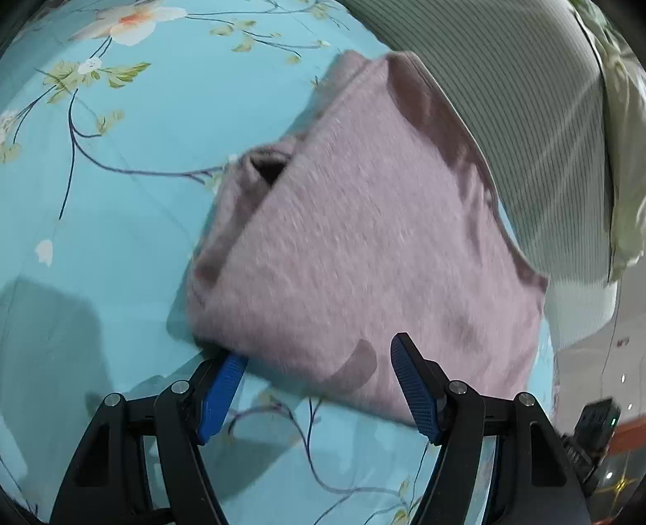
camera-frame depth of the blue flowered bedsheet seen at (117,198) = 9.0 cm
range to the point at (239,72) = 14.4 cm
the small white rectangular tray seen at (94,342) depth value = not found
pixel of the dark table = dark table not visible
